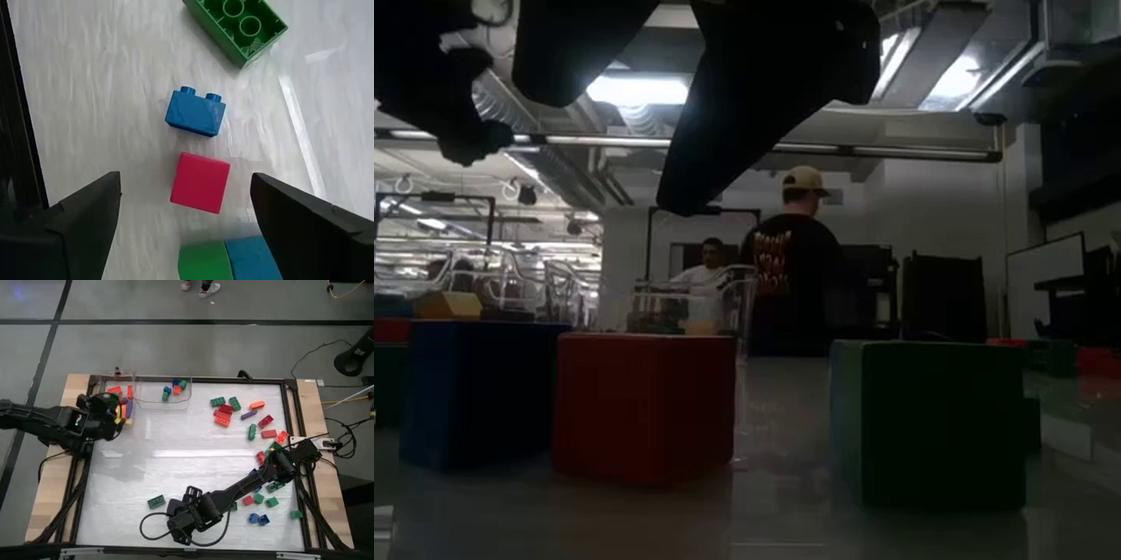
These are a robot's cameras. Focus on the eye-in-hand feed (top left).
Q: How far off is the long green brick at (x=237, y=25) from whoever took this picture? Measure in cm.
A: 16.2
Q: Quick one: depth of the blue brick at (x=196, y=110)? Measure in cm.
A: 14.4
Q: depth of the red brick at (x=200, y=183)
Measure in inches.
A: 5.7
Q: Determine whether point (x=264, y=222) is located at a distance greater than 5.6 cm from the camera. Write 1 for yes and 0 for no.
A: 1
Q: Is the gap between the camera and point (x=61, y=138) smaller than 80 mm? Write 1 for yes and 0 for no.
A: 0
